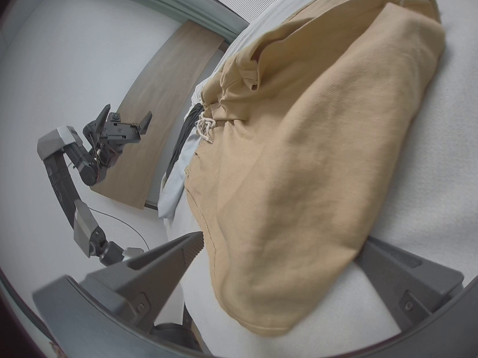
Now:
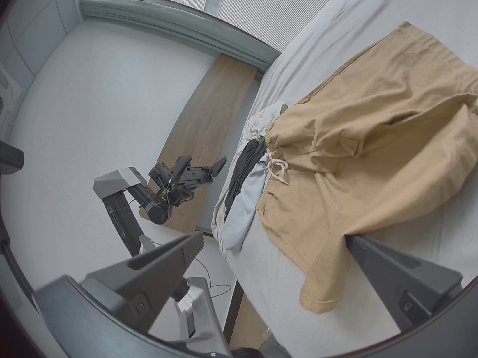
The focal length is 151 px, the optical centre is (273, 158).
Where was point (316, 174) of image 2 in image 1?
[226, 123]
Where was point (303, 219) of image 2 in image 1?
[212, 176]
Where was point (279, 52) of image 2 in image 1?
[248, 23]
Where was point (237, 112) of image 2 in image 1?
[196, 81]
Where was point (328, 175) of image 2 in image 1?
[236, 122]
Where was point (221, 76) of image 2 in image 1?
[184, 43]
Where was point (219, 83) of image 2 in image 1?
[181, 49]
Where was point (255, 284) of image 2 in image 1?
hidden
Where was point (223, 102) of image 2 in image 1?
[182, 70]
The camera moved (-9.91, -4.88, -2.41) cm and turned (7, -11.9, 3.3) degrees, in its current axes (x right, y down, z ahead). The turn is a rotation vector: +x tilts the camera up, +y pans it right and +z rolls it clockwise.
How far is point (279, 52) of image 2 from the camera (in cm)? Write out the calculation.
Same point in image 1: (248, 23)
Lens distortion: too large to triangulate
Estimated depth ≈ 115.7 cm
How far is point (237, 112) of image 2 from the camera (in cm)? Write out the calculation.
Same point in image 1: (196, 81)
Lens distortion: too large to triangulate
Estimated depth ≈ 115.9 cm
